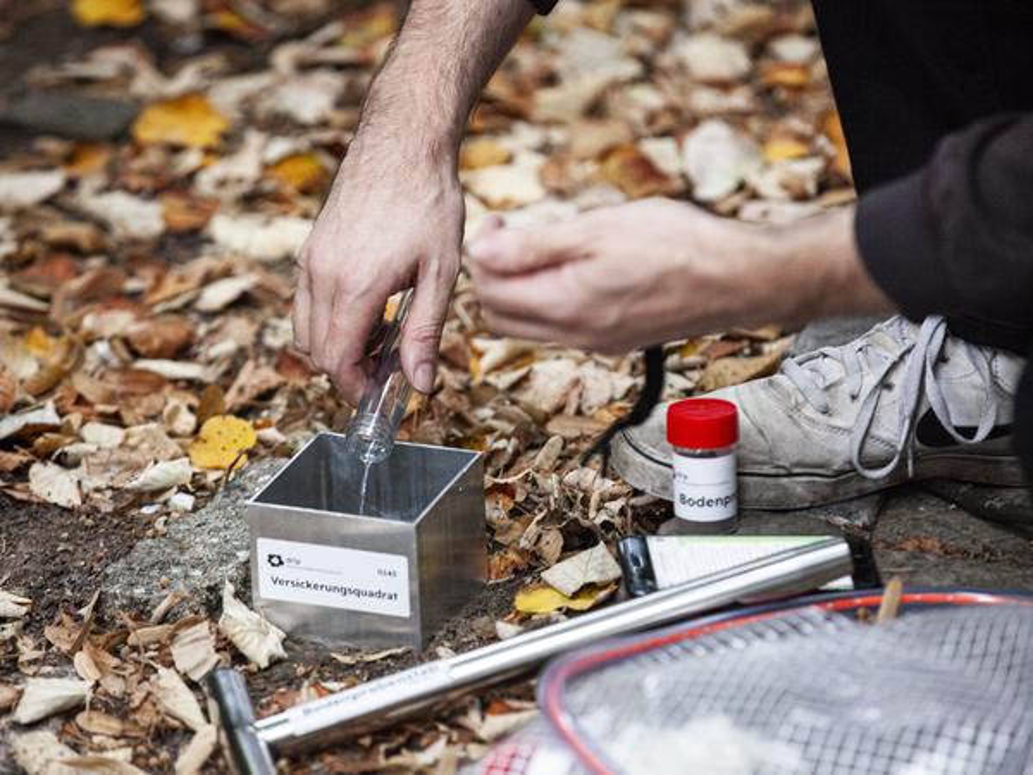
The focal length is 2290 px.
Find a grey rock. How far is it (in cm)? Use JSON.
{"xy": [191, 551], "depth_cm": 137.3}
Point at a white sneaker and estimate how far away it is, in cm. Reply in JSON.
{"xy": [859, 421], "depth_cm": 137.2}
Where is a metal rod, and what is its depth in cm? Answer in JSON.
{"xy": [541, 648], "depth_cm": 117.0}
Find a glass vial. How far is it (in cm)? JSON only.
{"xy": [383, 395], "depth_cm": 131.1}
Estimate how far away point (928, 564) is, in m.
1.325
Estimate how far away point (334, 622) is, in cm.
128.3
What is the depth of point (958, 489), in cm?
139.3
